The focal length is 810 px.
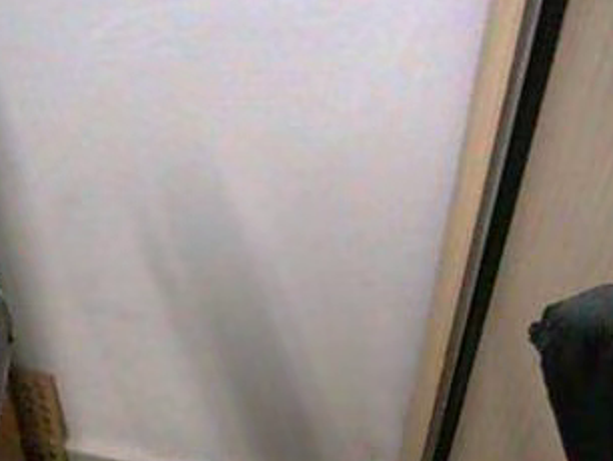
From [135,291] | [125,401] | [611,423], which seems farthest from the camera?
[125,401]

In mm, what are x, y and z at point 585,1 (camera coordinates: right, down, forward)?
(129, -106, 404)

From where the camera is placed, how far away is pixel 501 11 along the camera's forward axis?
18.57 inches

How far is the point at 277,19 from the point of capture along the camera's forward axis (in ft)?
1.816

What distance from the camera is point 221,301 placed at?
0.713 metres

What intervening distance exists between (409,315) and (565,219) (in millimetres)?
305

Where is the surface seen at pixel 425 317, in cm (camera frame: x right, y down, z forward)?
(9.6, 7.2, 68.3)

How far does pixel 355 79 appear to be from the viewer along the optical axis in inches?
22.44

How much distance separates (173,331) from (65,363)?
0.455 ft

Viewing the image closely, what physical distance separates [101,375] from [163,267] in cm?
17.3

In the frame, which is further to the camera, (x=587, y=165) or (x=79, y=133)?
(x=79, y=133)

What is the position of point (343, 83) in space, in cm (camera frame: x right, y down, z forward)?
(2.4, -10.0, 57.3)

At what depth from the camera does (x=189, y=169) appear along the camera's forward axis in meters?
0.634

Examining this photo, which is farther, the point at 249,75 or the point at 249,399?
the point at 249,399

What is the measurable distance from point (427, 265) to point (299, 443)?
10.33 inches

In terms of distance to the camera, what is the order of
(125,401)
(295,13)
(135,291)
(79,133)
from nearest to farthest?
(295,13), (79,133), (135,291), (125,401)

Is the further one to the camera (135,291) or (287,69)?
(135,291)

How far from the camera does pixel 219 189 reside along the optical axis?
0.641m

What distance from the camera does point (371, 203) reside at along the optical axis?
0.626m

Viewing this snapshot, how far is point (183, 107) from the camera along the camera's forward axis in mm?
603

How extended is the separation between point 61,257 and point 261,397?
0.766 ft

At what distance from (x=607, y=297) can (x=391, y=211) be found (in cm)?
53.2

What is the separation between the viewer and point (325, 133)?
0.597 meters
